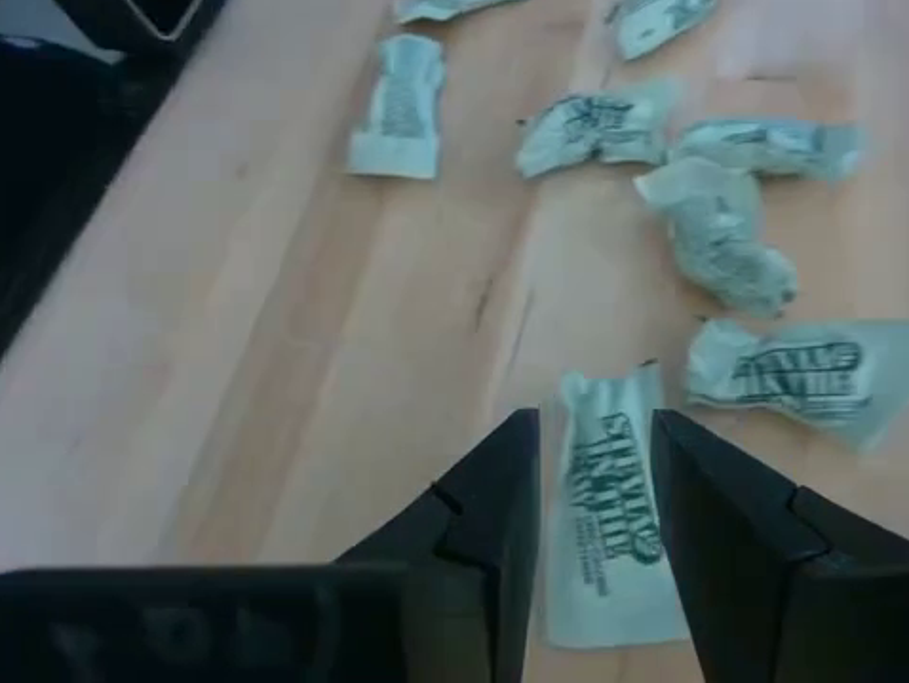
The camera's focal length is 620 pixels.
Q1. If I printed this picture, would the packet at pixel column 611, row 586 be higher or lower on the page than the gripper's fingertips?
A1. lower

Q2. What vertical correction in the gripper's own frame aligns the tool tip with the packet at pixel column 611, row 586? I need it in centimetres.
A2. 4.0 down

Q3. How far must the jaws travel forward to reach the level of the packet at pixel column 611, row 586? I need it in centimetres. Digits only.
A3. 0.9

